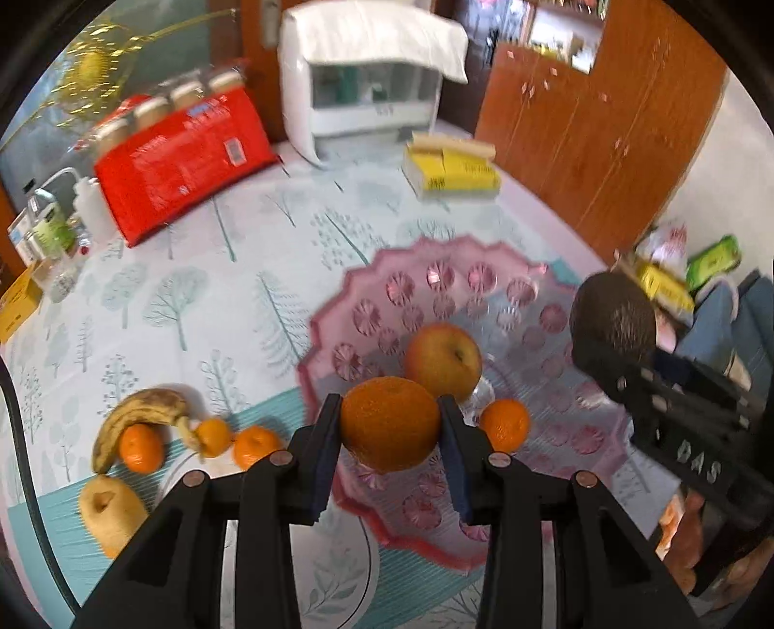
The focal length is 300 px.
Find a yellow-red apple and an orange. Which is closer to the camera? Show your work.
Yellow-red apple: pixel (444, 361), depth: about 20.9 cm
Orange: pixel (390, 424), depth: about 9.6 cm
Comparison: 9.6 < 20.9
Closer: orange
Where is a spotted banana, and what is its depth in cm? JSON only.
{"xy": [141, 414], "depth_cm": 18.8}
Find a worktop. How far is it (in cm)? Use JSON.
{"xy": [194, 271], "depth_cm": 30.9}
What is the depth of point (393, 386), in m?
0.107
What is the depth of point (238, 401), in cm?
23.7
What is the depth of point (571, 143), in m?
1.221
